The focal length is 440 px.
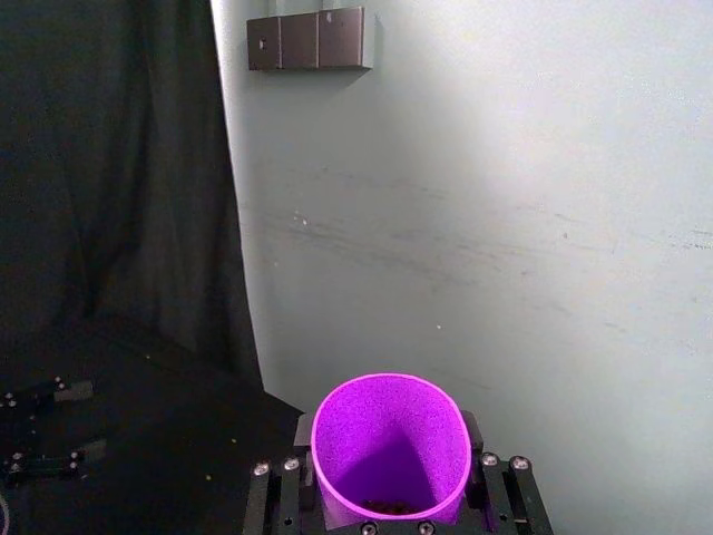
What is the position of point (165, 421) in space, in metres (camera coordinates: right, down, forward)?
(-0.259, 0.209, 0.592)

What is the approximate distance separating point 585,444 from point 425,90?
626 mm

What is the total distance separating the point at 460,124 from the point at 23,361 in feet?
2.644

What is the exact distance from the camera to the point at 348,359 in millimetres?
954

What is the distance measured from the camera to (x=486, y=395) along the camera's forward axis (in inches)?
30.77

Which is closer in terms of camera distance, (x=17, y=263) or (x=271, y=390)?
(x=17, y=263)

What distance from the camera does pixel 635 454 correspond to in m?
0.662

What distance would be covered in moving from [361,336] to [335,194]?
29.5 centimetres

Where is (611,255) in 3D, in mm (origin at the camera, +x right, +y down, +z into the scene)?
(358, -17, 612)

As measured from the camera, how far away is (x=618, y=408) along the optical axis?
2.158ft

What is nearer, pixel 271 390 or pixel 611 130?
pixel 611 130

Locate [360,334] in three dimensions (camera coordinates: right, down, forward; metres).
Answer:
(0.010, 0.139, 0.915)

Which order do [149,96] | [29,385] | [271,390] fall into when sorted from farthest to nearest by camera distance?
[271,390] > [149,96] > [29,385]

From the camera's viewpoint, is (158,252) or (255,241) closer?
(158,252)

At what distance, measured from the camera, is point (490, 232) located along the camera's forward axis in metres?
0.701

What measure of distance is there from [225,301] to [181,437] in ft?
1.422

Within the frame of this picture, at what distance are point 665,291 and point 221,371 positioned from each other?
2.150 feet

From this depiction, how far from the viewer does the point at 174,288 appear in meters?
0.957

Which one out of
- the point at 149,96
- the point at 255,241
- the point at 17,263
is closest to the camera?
the point at 17,263

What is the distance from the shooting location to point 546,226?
0.650m

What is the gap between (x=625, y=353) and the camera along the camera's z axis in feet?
2.076

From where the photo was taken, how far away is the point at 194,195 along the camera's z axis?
901 mm

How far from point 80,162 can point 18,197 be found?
0.116 metres
